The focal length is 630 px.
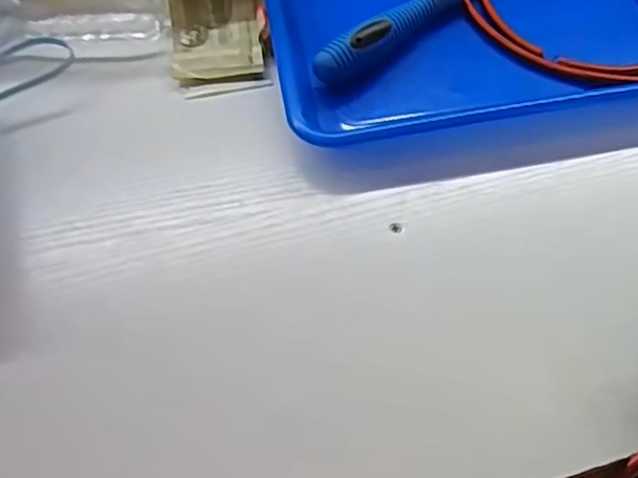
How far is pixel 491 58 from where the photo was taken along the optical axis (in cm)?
45.7

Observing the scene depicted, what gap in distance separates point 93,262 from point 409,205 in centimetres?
19.1

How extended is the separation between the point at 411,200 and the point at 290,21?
6.99 inches

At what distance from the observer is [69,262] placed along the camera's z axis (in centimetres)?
39.9

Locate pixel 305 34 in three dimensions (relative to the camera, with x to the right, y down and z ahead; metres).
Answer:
(-0.006, -0.157, 0.498)

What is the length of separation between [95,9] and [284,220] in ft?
0.839

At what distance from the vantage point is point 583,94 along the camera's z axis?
43.5cm

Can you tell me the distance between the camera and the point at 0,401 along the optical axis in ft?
1.357

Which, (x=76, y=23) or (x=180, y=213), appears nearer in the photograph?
(x=180, y=213)

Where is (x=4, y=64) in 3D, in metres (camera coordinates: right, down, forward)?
(-0.210, -0.120, 0.485)

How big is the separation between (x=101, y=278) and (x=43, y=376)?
0.239 ft

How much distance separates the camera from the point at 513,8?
487 millimetres

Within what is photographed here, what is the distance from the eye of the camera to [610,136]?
0.448 m

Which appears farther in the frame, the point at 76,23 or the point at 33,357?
the point at 76,23

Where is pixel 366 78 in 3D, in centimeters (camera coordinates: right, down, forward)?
(3.7, -11.5, 45.8)

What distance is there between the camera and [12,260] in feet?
1.499

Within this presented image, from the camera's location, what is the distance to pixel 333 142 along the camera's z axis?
417mm

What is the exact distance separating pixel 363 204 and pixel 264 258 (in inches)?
2.77

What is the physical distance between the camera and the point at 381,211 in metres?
0.401
